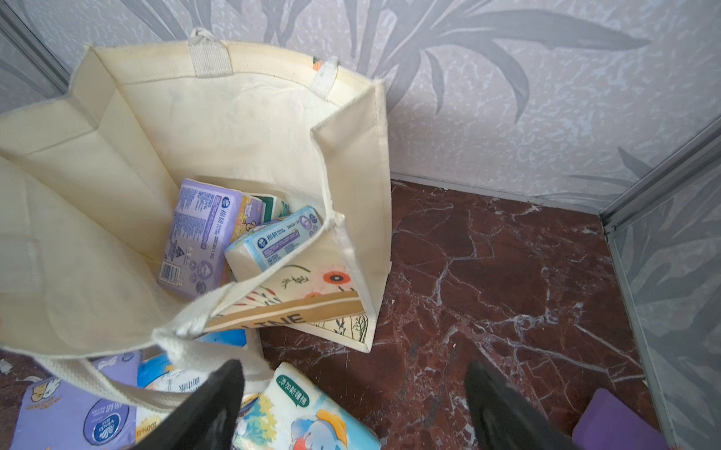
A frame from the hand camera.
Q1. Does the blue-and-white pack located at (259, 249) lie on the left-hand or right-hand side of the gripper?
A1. left

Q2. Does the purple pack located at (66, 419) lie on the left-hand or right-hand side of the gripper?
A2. left

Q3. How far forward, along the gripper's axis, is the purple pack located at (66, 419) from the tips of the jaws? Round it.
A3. approx. 10 cm

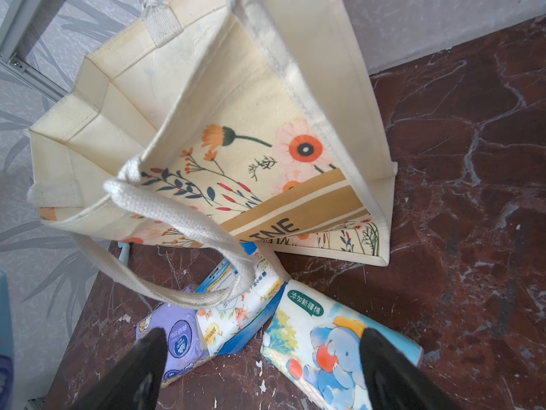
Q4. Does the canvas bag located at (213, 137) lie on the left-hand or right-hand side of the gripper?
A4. left

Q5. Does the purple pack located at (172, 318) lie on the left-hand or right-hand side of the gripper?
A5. left

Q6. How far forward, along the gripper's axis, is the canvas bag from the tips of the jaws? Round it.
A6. approx. 8 cm

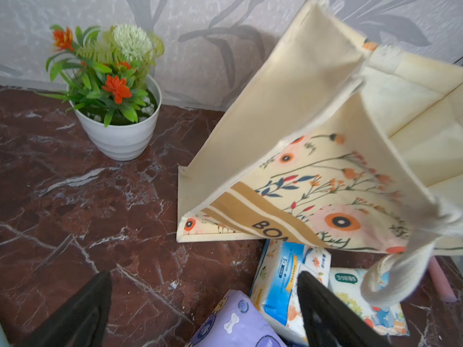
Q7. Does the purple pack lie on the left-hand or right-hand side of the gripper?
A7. right

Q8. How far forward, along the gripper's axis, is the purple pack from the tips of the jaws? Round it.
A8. approx. 8 cm

